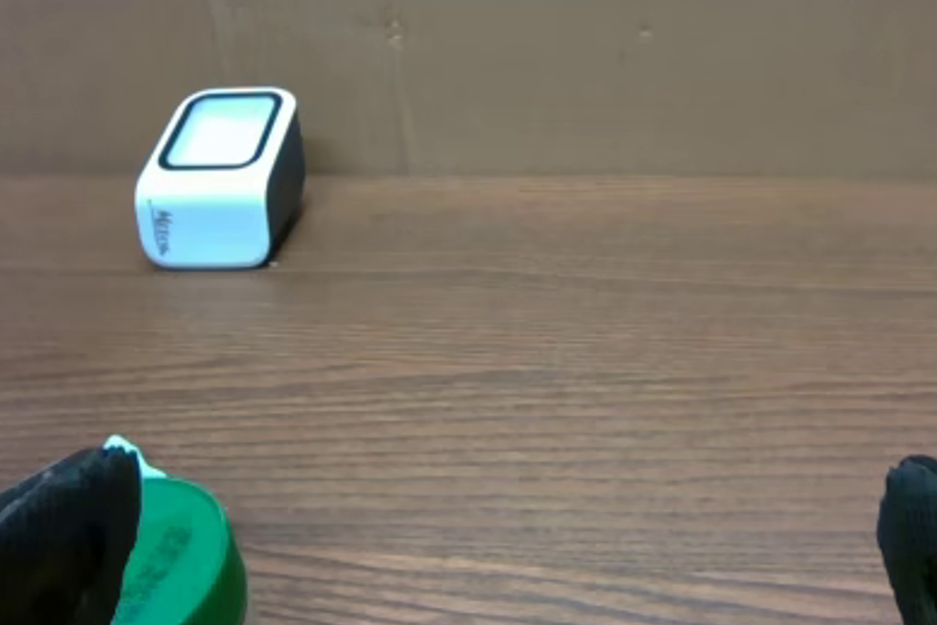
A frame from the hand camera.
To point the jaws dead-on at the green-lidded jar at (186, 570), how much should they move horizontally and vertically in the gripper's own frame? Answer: Shift 3.4 in left and 4.1 in down.
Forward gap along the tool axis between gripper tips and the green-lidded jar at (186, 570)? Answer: Something like 3.0 in.
